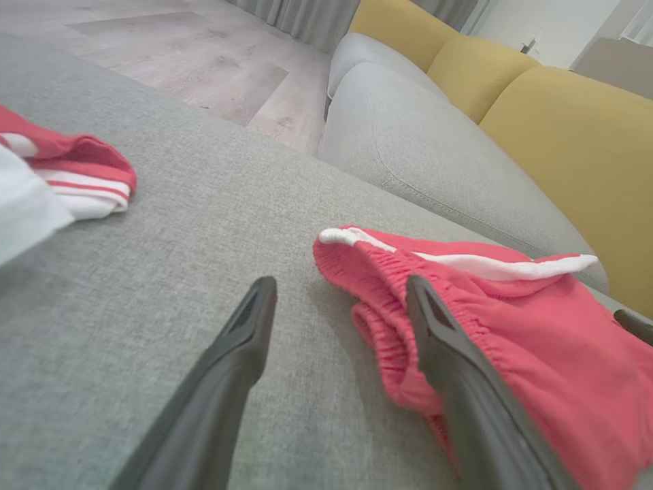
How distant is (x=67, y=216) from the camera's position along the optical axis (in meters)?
0.110

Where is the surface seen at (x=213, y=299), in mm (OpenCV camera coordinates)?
(-45, 22, 135)

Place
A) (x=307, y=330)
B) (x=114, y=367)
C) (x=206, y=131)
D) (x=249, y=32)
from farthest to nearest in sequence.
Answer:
(x=249, y=32) → (x=206, y=131) → (x=307, y=330) → (x=114, y=367)

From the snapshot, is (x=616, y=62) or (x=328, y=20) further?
(x=328, y=20)

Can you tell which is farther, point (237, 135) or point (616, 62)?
point (616, 62)

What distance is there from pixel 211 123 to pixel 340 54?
1.908m

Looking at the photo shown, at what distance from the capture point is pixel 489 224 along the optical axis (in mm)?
529

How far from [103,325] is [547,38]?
2374 mm

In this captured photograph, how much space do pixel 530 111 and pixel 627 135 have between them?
436 millimetres

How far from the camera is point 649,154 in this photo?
0.695 metres

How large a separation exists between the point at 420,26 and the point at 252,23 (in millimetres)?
1335

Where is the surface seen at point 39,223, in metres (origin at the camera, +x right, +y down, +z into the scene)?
(-0.089, -0.007, 0.104)

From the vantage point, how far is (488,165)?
68.4cm

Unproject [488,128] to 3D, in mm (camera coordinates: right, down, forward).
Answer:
(673, -481, 1367)

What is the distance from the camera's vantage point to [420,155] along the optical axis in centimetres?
56.8

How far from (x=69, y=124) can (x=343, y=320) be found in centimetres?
18.3

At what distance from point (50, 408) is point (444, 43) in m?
2.814

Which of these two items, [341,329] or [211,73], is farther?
[211,73]

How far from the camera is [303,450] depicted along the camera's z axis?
0.105 meters

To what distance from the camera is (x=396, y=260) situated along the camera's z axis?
145 mm

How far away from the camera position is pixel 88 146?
151 mm

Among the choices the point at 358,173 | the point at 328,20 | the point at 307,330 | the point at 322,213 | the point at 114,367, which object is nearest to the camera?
the point at 114,367

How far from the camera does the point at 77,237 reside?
0.131m
